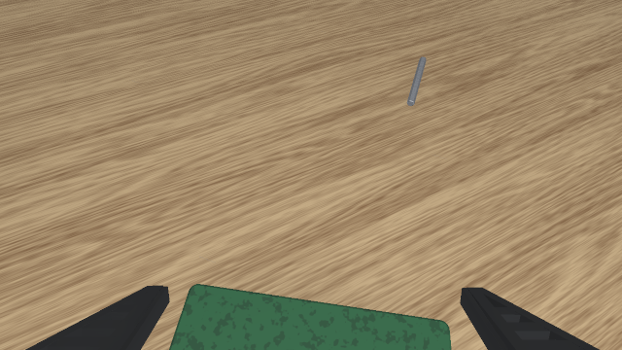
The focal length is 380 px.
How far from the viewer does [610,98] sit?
0.980 feet

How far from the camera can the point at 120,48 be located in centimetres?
30.8

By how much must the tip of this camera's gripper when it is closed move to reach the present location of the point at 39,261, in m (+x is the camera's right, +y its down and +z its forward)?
(-0.143, 0.010, 0.086)

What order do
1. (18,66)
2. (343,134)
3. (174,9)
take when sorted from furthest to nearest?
(174,9) → (18,66) → (343,134)

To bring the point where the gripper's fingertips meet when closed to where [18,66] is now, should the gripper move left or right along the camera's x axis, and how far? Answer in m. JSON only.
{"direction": "left", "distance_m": 0.225}

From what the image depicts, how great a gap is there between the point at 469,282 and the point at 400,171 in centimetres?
7.8

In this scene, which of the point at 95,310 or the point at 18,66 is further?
the point at 18,66

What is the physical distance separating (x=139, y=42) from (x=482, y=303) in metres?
0.32

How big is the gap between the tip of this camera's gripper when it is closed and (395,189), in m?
0.14

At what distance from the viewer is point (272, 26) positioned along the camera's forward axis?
337mm

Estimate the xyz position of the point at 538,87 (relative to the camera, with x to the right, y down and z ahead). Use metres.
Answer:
(0.183, -0.070, 0.302)

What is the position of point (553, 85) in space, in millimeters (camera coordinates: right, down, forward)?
(197, -73, 306)

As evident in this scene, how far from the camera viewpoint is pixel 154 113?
26.5 centimetres

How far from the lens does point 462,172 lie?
0.807 feet

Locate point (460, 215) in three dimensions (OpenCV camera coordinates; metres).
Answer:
(0.090, 0.024, 0.226)

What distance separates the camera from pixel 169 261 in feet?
0.66

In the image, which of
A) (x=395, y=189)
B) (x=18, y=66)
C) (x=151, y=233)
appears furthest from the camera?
(x=18, y=66)

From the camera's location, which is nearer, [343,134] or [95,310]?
[95,310]

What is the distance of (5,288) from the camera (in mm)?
187

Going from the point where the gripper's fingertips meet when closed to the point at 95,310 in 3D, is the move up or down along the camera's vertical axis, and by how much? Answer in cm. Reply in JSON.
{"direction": "down", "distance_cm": 3.1}

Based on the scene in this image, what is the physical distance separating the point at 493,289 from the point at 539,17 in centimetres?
30.1

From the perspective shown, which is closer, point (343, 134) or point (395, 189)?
point (395, 189)

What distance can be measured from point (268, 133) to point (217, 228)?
7.8 cm

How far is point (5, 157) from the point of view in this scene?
236mm

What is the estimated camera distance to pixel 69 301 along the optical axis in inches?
7.28

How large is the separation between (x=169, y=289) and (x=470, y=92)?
10.01 inches

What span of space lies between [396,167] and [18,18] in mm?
345
